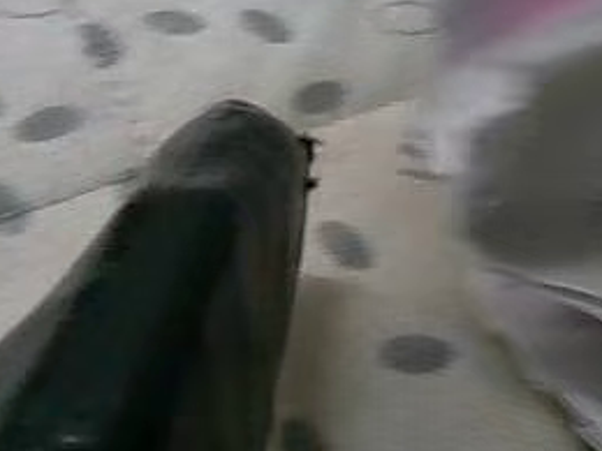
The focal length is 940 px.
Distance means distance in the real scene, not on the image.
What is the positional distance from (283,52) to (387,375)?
54 millimetres

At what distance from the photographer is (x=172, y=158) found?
9.5 cm

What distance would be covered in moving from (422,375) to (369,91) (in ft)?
0.150

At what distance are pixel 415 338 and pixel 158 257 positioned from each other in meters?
0.051

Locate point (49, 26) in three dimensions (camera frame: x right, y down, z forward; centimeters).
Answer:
(-3.5, -2.9, 13.9)

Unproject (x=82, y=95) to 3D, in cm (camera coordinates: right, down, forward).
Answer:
(-2.9, -1.8, 13.3)

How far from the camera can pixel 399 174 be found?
0.130 meters

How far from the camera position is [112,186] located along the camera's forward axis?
126 millimetres

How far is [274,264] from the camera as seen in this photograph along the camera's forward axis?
98 mm

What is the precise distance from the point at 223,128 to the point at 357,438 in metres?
0.038

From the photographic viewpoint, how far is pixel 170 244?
0.075 meters

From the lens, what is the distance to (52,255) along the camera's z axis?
0.119 metres

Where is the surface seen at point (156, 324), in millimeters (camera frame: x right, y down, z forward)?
(-9, 7, 68)

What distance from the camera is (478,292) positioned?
121 millimetres

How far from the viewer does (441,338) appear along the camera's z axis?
11.7cm

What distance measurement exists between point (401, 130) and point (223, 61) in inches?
1.10

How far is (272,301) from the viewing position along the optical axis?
9.8 centimetres
